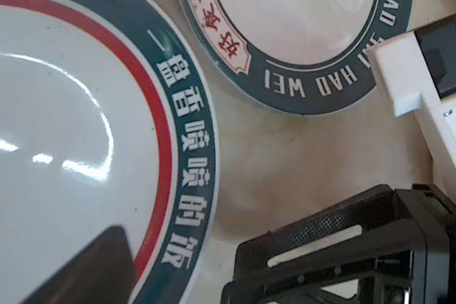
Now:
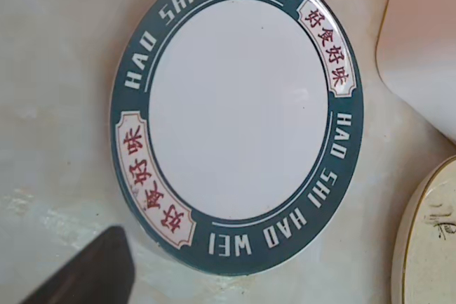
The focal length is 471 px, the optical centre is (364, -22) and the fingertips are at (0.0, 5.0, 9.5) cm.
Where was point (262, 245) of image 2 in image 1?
[315, 92]
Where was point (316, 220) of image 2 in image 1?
[365, 79]
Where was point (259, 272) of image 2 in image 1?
[312, 115]
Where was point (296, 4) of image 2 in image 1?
out of view
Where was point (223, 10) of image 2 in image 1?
out of view
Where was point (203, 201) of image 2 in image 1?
[258, 36]
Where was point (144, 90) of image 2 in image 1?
out of view
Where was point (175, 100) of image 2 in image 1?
out of view
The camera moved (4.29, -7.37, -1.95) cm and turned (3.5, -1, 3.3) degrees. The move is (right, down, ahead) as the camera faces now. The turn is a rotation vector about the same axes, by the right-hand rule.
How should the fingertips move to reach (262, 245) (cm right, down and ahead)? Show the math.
Same point in image 1: (315, 92)
Lens distortion: small, but non-square pixels can throw off triangulation
Depth ≈ 28.9 cm
Right of the camera ≈ -6.2 cm
Down from the camera ≈ 15.3 cm
From the fingertips = (right, down, depth) - fingertips = (-6.2, 15.3, 28.9) - (0.0, 5.0, 9.5) = (-6.2, 10.3, 19.4) cm
Between the fingers? no
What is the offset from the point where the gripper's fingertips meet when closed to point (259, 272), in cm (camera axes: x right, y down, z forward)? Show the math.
Same point in image 1: (312, 115)
Lens distortion: small, but non-square pixels can throw off triangulation
Depth ≈ 27.9 cm
Right of the camera ≈ -6.2 cm
Down from the camera ≈ 16.3 cm
From the fingertips = (right, down, depth) - fingertips = (-6.2, 16.3, 27.9) - (0.0, 5.0, 9.5) = (-6.2, 11.3, 18.4) cm
Between the fingers? no
